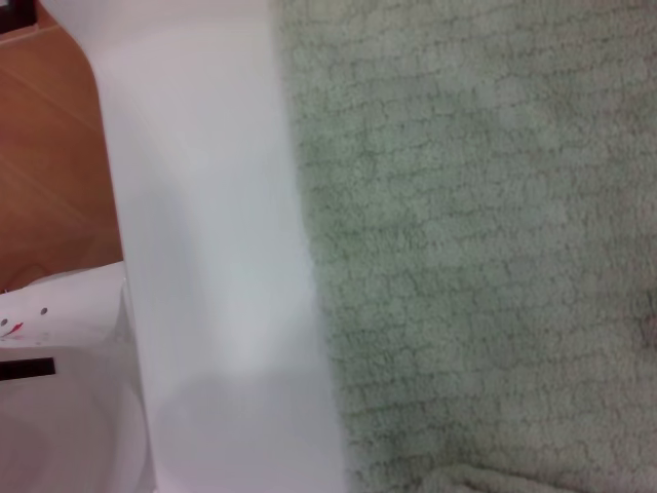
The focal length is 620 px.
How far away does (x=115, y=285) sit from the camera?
738 millimetres

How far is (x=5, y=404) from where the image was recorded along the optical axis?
53.0 cm

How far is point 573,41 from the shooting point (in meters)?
0.21

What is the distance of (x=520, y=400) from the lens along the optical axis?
0.20 metres

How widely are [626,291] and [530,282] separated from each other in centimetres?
3.0

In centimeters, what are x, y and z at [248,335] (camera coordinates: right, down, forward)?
(-3.1, 3.1, 22.3)

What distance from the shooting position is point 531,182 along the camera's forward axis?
0.21 metres

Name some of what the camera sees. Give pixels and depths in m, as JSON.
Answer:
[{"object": "straight towel", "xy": [482, 237], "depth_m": 0.210}, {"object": "table", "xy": [204, 257], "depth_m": 0.230}]

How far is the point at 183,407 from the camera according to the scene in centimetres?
22.7

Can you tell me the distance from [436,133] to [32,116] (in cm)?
106.5

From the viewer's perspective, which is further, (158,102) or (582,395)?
(158,102)

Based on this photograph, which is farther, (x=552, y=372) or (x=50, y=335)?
(x=50, y=335)

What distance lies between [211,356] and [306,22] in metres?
0.13

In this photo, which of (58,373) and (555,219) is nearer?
(555,219)

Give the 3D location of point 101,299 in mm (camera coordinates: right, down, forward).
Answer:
(-275, 60, 735)

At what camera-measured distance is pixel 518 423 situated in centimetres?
20.1

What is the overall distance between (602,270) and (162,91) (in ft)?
0.56

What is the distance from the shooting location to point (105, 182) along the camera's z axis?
3.484ft
